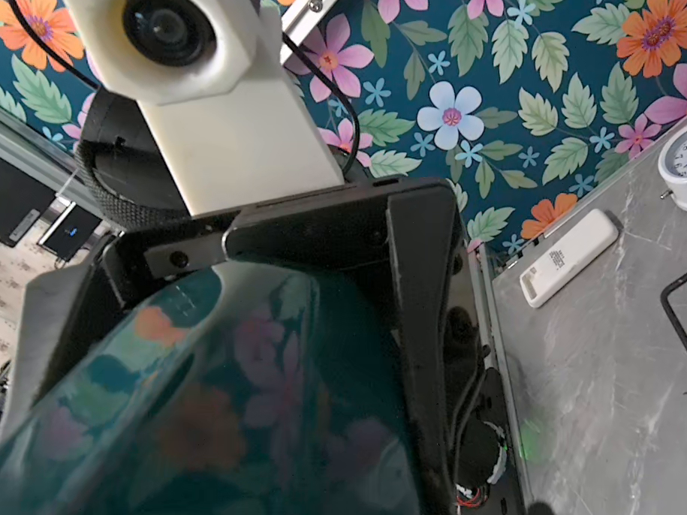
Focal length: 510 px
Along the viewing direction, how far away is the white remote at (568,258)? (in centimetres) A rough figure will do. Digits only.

56

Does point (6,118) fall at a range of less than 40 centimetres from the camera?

No

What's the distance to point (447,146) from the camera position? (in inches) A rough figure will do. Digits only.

26

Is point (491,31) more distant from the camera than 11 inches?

Yes

